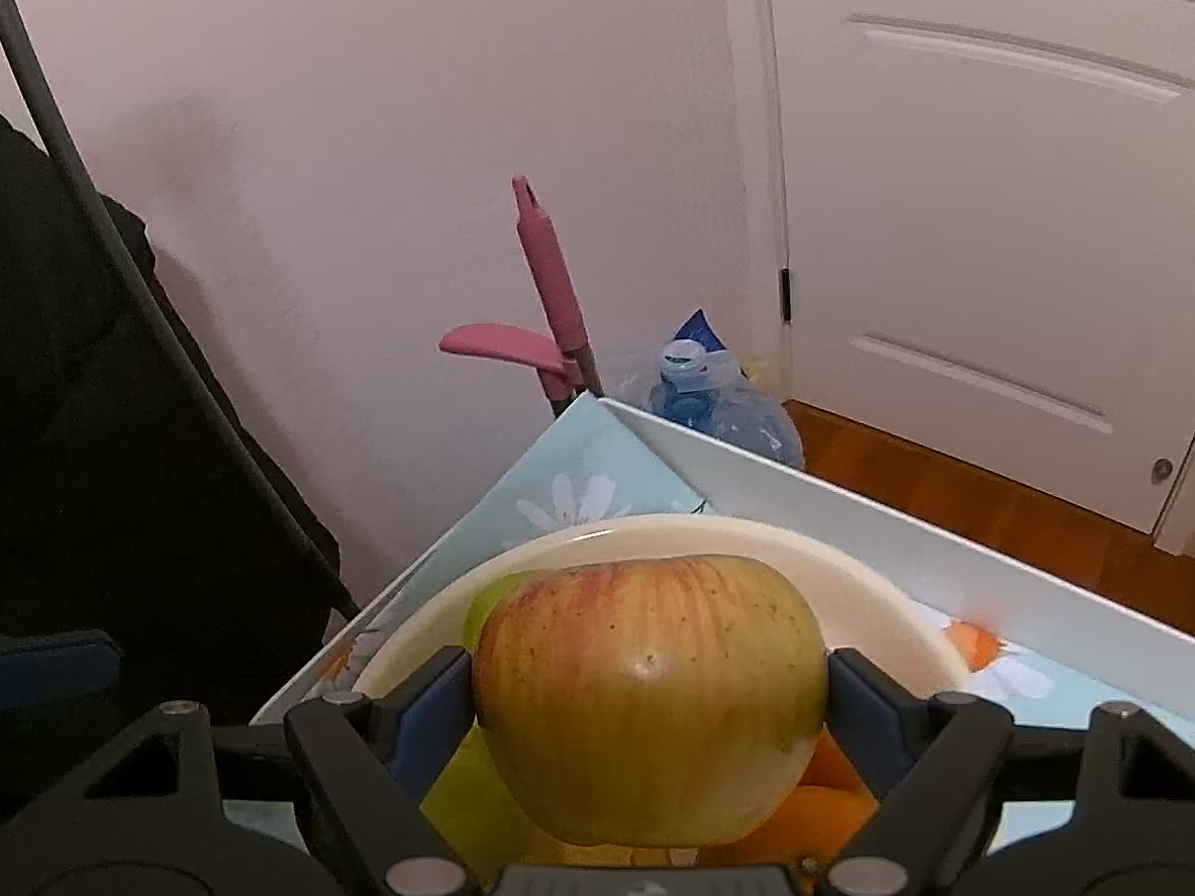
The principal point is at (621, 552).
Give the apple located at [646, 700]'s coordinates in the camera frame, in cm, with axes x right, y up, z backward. (0.0, -3.2, -10.9)
